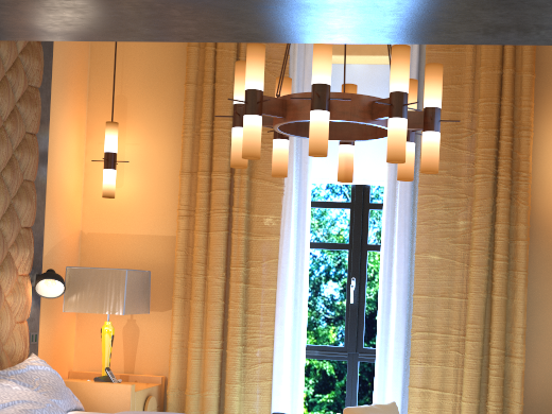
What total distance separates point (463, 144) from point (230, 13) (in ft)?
12.8

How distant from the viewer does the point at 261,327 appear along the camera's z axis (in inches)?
255

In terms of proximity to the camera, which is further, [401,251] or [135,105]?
[135,105]

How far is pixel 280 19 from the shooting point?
106 inches

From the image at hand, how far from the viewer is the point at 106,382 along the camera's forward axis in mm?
6114

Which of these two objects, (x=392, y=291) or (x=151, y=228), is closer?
(x=392, y=291)

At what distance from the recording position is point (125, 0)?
262cm

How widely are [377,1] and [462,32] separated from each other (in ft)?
1.17

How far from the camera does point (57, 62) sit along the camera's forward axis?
21.5 ft

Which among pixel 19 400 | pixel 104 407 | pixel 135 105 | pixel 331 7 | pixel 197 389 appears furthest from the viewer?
pixel 135 105

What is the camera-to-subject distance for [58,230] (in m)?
6.59

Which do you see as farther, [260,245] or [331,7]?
[260,245]

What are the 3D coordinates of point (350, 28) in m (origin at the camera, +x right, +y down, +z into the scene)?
(0.22, -0.51, 2.74)

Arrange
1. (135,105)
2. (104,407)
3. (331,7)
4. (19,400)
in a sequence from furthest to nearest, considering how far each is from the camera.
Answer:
(135,105)
(104,407)
(19,400)
(331,7)

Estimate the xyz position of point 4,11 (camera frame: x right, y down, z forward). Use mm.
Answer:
(-773, -556, 2795)

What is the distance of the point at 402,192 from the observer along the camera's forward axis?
6.35 m

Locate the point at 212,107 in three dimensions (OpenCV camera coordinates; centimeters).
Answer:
(-43, -68, 665)

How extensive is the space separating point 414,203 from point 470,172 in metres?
0.44

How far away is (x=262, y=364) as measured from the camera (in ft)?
21.1

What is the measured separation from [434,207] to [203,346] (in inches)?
72.9

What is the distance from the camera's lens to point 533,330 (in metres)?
6.24

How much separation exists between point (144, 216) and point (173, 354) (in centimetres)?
104

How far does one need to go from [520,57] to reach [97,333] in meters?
3.54
